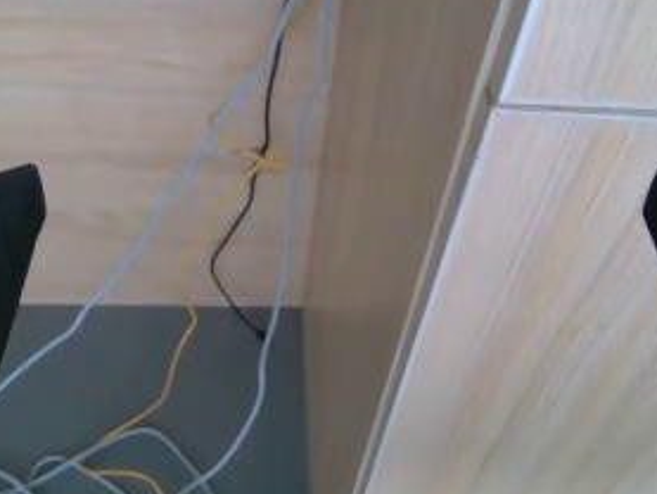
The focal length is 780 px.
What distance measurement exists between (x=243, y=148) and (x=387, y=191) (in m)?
0.45

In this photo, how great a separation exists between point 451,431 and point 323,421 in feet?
1.17

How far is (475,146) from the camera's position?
38.0 cm

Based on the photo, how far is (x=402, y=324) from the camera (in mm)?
526

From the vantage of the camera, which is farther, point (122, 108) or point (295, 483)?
point (295, 483)

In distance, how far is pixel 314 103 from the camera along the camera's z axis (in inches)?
37.15

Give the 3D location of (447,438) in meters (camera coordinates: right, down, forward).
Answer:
(0.083, 0.137, 0.579)

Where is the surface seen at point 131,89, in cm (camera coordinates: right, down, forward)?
(-23.0, -18.2, 92.7)

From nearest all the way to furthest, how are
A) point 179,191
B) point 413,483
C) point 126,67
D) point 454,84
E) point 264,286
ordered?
point 454,84 < point 413,483 < point 126,67 < point 179,191 < point 264,286

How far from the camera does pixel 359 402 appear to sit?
0.69 m

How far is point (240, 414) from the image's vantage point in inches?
44.04

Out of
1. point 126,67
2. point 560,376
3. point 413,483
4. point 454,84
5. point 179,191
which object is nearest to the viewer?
point 454,84

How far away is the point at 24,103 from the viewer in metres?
0.94

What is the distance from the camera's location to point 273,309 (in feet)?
4.00

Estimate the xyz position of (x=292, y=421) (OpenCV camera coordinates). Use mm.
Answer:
(-50, 244, 1119)

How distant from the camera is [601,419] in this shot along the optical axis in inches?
22.26

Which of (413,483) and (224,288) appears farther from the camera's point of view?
(224,288)

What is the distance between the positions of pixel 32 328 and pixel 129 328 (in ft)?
0.48

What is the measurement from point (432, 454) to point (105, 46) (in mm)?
572

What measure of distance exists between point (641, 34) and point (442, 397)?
0.28m

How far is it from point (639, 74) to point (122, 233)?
866 millimetres

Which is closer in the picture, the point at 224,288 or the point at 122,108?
the point at 122,108

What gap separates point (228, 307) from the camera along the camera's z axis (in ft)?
3.98
